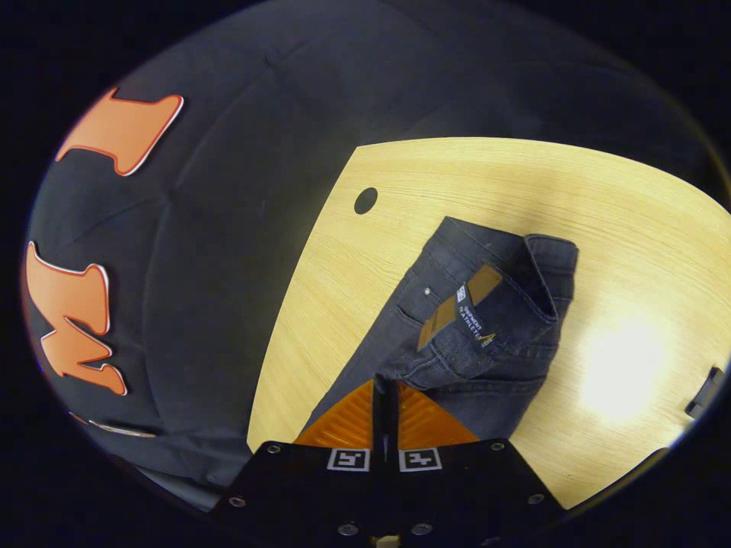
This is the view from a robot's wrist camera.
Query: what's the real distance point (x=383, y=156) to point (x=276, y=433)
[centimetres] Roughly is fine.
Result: My estimate is 75 centimetres.
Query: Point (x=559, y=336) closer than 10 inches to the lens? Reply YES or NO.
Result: YES
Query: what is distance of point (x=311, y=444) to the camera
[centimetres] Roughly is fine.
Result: Depth: 7 centimetres.
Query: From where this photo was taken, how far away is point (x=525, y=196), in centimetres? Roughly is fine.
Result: Point (x=525, y=196) sits about 20 centimetres away.
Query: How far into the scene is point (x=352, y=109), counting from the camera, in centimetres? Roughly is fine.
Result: Estimated at 43 centimetres.
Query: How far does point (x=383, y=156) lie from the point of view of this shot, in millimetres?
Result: 419 millimetres from the camera.
